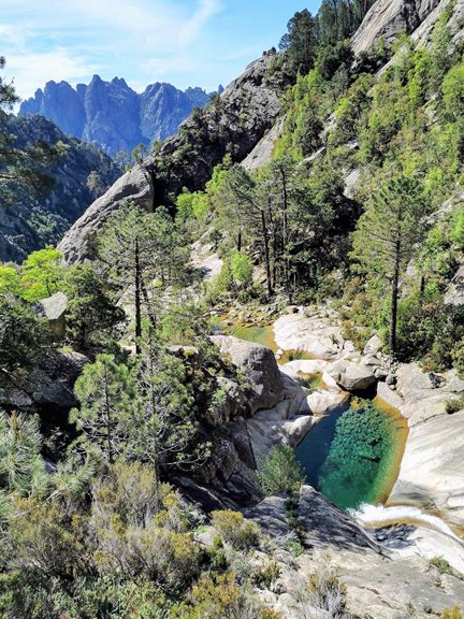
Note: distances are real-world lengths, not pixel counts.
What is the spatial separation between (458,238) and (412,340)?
7470 millimetres

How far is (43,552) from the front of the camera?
293 inches

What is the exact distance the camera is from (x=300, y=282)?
41810 mm

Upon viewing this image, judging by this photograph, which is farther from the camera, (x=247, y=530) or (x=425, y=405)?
(x=425, y=405)

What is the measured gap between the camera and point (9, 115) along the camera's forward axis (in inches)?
518

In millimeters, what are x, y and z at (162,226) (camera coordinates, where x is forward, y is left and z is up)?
(17929, 3152, 3791)

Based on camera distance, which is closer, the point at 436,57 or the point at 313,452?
the point at 313,452

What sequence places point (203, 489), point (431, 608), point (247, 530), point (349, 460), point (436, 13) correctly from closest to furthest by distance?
point (431, 608) < point (247, 530) < point (203, 489) < point (349, 460) < point (436, 13)

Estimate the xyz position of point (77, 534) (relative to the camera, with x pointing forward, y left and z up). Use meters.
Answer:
(8.29, 3.21, -4.68)

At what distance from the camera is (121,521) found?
895 cm

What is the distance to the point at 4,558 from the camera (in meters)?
7.13

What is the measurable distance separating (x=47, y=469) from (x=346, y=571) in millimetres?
8212

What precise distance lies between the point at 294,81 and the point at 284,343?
2636 inches

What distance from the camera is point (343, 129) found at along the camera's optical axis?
5372 cm

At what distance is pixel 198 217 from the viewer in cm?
6798

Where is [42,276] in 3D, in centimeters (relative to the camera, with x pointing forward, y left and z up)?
(2676, 1289, 224)

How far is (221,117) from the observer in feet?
256

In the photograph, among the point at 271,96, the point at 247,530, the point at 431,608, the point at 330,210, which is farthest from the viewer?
the point at 271,96

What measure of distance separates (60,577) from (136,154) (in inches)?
3179

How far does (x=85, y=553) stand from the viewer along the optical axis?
8.13 m

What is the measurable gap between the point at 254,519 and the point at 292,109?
70.6 metres

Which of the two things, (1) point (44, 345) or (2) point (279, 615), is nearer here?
(2) point (279, 615)

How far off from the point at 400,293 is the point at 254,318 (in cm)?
1412
